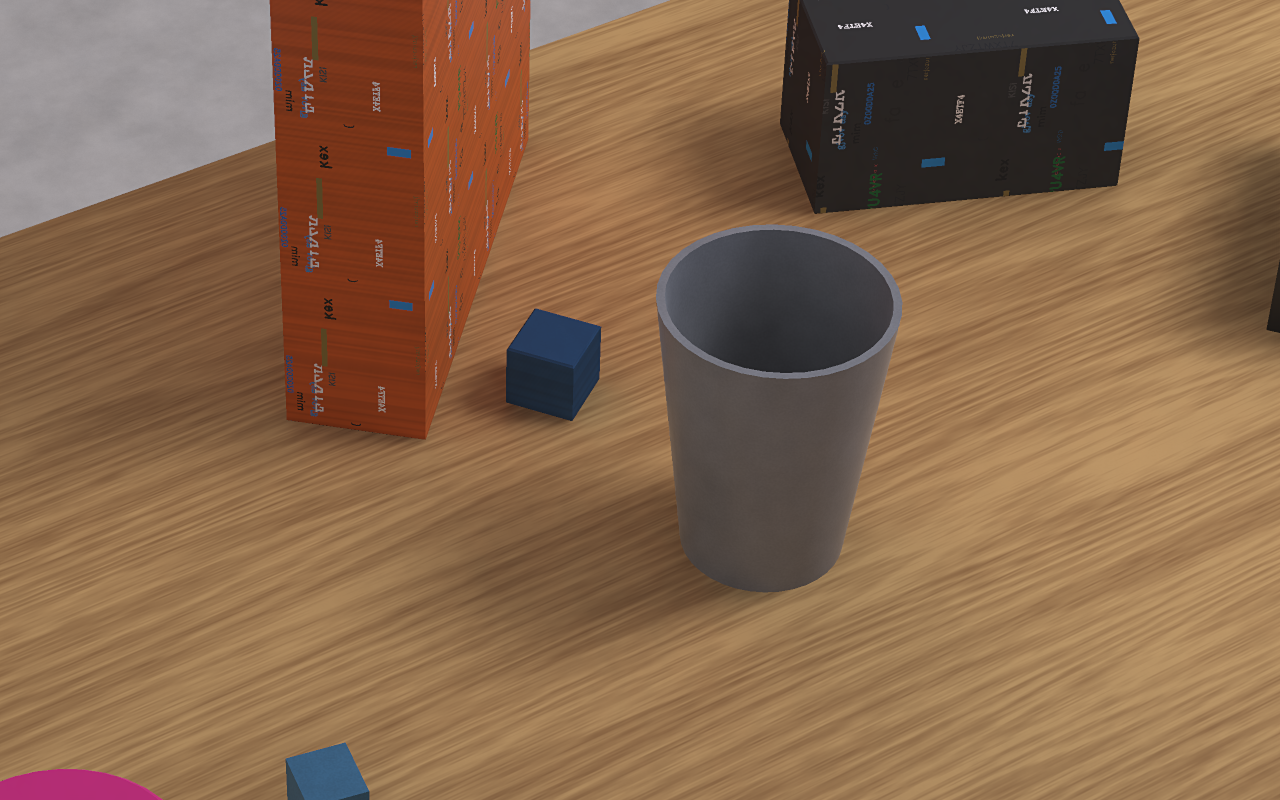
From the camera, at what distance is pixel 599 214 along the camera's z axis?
140.7cm

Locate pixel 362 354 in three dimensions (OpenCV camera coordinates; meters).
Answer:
(-0.101, -0.016, 1.276)

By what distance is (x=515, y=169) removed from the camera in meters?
1.42

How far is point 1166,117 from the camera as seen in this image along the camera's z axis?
4.826ft

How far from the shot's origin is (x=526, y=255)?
138.5 cm

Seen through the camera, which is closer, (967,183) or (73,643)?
(73,643)

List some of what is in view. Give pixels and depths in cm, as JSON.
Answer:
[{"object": "box", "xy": [954, 98], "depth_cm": 138.7}, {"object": "cup", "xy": [772, 429], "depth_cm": 118.1}]

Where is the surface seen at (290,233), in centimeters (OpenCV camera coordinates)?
(-12.4, -5.9, 124.6)

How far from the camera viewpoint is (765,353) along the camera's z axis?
4.108 feet

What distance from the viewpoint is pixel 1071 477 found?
4.248 ft

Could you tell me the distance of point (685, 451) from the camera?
1.21 metres

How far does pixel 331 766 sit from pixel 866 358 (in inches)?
8.74

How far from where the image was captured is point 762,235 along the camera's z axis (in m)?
1.23

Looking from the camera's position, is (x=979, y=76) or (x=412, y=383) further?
(x=979, y=76)

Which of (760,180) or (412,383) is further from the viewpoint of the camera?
(760,180)

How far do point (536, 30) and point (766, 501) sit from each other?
6.331 ft

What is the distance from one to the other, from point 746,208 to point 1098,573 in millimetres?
242

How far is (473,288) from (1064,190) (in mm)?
250
